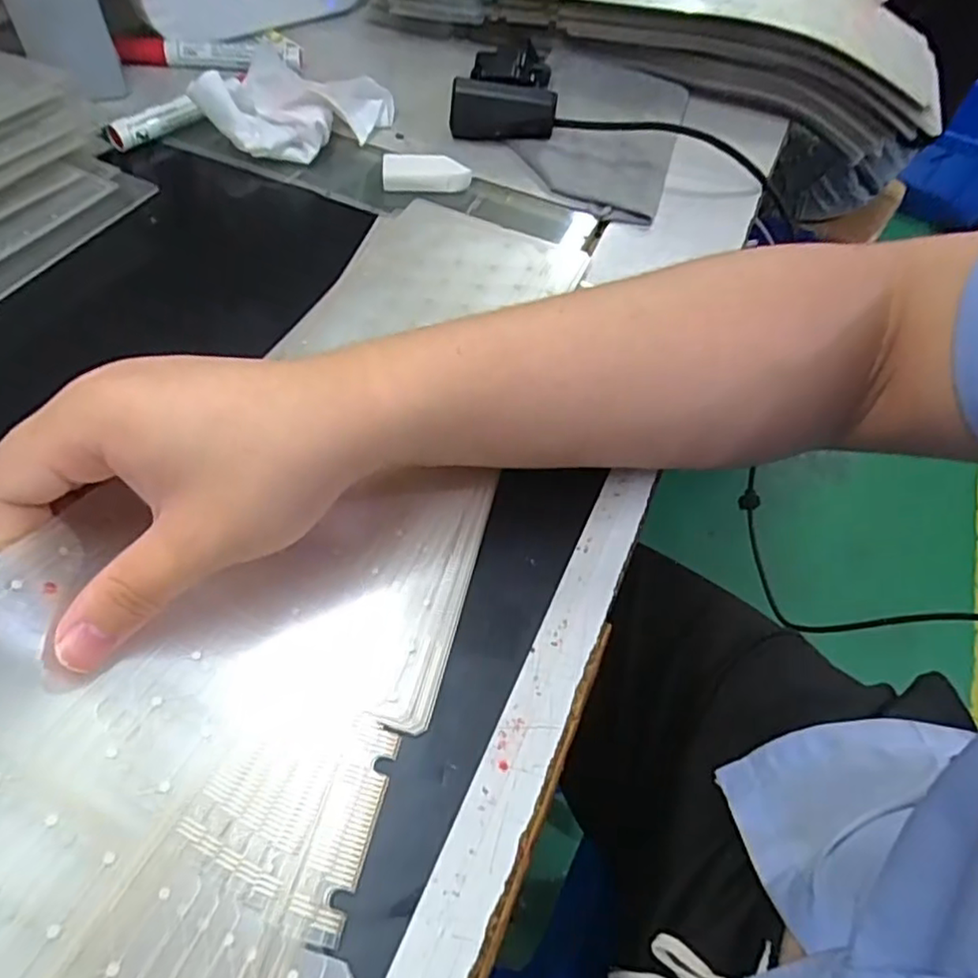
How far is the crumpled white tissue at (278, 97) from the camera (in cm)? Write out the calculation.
Edge pixels: (193, 81), (372, 135)
True size ~ 11.6 cm
Size in the image = sqrt((372 - 193)**2 + (135 - 81)**2) = 187 px
Focal length ~ 630 px
Distance = focal length * true size / size in the image = 630 * 11.6 / 187 = 39.1 cm
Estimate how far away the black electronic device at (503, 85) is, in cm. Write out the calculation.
Edge pixels: (451, 95), (557, 95)
True size ~ 6.8 cm
Size in the image = 557 - 451 = 106 px
Distance = focal length * true size / size in the image = 630 * 6.8 / 106 = 40.4 cm
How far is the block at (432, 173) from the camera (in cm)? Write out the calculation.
Edge pixels: (381, 173), (472, 175)
True size ~ 5.6 cm
Size in the image = sqrt((472 - 381)**2 + (175 - 173)**2) = 91 px
Distance = focal length * true size / size in the image = 630 * 5.6 / 91 = 38.8 cm
